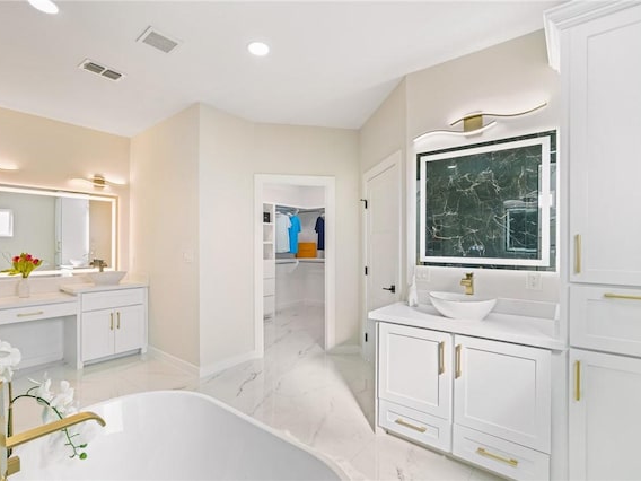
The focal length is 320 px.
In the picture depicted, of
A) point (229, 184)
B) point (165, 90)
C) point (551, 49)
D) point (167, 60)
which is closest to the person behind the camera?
point (551, 49)

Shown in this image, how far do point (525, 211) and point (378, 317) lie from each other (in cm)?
118

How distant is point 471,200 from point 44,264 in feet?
14.0

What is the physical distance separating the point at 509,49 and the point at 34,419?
14.2 ft

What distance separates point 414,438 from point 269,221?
4061mm

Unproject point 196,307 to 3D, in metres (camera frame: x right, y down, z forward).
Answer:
(-1.24, 0.67, 3.15)

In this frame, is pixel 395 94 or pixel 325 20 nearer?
pixel 325 20

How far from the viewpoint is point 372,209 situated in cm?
349

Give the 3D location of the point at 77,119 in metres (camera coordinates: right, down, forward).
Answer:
(-2.70, -1.35, 3.45)

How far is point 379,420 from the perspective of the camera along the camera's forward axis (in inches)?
87.8

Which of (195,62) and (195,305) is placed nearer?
(195,62)

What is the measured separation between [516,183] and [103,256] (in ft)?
14.2

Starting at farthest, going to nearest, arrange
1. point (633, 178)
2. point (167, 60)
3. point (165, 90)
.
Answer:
1. point (165, 90)
2. point (167, 60)
3. point (633, 178)

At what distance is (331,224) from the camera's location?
3832 mm

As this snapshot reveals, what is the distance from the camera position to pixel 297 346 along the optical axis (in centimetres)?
416

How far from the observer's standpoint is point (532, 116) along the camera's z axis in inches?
84.3

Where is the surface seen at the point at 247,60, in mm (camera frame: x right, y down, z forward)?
(-564, -1384, 2444)

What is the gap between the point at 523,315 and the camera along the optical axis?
7.02 ft

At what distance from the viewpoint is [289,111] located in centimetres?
341

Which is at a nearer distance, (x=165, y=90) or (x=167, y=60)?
(x=167, y=60)

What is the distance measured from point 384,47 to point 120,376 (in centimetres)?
375

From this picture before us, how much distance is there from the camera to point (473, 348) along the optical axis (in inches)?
73.8

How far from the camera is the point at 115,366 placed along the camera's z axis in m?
3.36
